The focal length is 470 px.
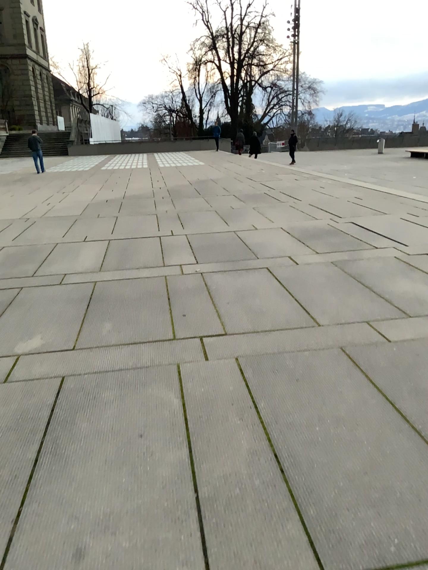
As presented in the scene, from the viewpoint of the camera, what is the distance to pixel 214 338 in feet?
11.7

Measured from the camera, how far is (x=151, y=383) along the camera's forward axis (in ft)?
9.71

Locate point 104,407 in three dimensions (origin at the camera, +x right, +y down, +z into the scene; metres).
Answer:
(-0.62, 0.74, 2.71)

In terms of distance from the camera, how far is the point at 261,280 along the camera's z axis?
4859 mm

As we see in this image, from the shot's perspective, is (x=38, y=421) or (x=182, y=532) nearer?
(x=182, y=532)

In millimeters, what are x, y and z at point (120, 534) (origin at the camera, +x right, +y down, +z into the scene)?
(-361, 998, 1843)

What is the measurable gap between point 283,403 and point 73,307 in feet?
7.81

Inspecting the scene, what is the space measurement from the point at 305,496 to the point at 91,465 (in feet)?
3.27

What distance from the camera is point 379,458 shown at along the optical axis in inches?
86.7

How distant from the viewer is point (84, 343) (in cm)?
358

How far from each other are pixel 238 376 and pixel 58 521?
1.38m

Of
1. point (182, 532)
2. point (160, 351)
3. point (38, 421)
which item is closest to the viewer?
point (182, 532)

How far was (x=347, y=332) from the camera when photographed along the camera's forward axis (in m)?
3.59

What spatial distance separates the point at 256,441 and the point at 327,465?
1.21ft

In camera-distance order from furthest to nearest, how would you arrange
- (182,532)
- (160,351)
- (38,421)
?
(160,351) > (38,421) > (182,532)

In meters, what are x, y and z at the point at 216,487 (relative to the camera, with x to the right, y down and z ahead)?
(0.01, 0.91, 2.06)

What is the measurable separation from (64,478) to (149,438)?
0.45 m

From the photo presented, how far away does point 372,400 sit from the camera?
2.66m

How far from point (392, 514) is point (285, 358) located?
4.61 ft

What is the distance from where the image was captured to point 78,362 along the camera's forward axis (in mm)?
3277

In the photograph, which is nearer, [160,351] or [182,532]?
[182,532]

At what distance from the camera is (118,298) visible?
4477 mm
